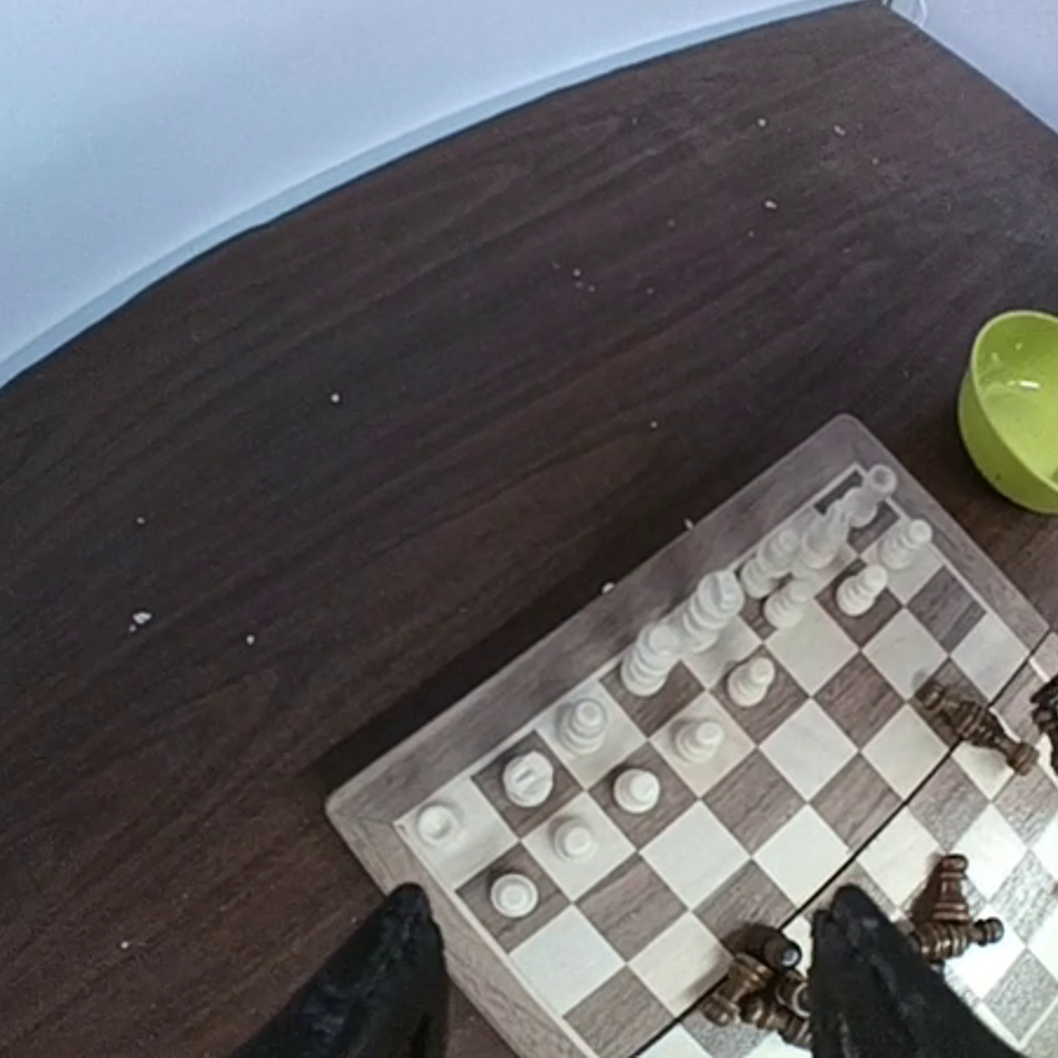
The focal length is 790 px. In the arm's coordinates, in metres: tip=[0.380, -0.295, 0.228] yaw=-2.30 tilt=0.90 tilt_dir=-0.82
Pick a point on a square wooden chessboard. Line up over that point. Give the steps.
Square wooden chessboard: pixel (831, 786)
Where the gripper would land: (568, 903)
Offset right in the picture ≈ 0.101 m
Offset up in the picture ≈ 0.043 m
Picture right, in the arm's axes = (cos(yaw), sin(yaw)) = (cos(-2.30), sin(-2.30)) = (-0.666, -0.746)
Picture up, in the arm's axes = (-sin(yaw), cos(yaw)) = (0.746, -0.666)
Move = offset right × picture right + offset up × picture up = 0.101 × (-0.666, -0.746) + 0.043 × (0.746, -0.666) = (-0.035, -0.104) m
Goal = tip + move = (0.380, -0.295) + (-0.035, -0.104) = (0.345, -0.399) m
Length of the move = √((-0.035)² + (-0.104)²) = 0.110 m
Lined up before moving (within 0.02 m)? 0.110 ≥ 0.02, so no
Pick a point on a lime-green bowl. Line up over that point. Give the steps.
Lime-green bowl: pixel (1052, 412)
Where the gripper would land: (568, 903)
Offset right in the picture ≈ 0.262 m
Offset up in the picture ≈ 0.240 m
Picture right, in the arm's axes = (cos(yaw), sin(yaw)) = (cos(-2.30), sin(-2.30)) = (-0.666, -0.746)
Picture up, in the arm's axes = (-sin(yaw), cos(yaw)) = (0.746, -0.666)
Move = offset right × picture right + offset up × picture up = 0.262 × (-0.666, -0.746) + 0.240 × (0.746, -0.666) = (0.005, -0.355) m
Goal = tip + move = (0.380, -0.295) + (0.005, -0.355) = (0.385, -0.650) m
Length of the move = √(0.005² + (-0.355)²) = 0.355 m
Lined up before moving (within 0.02 m)? 0.355 ≥ 0.02, so no
